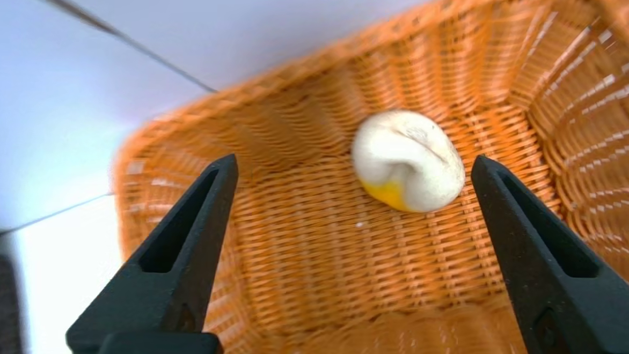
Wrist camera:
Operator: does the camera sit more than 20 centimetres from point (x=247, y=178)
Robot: yes
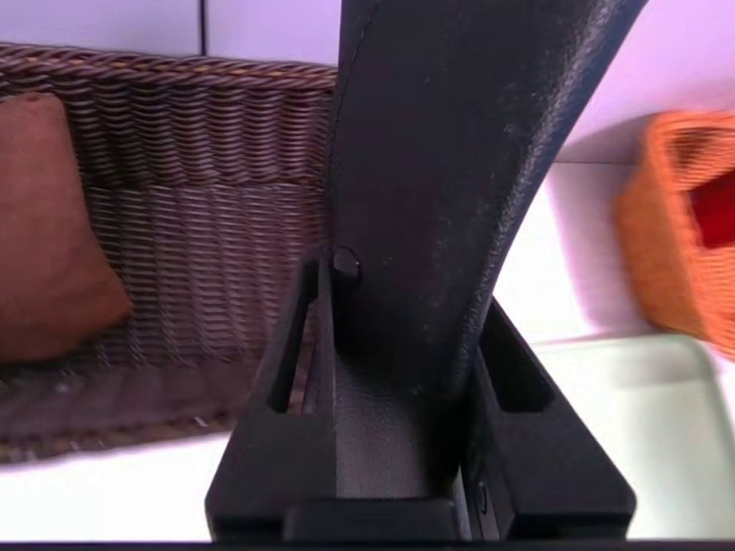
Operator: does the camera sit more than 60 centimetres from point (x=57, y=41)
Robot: no
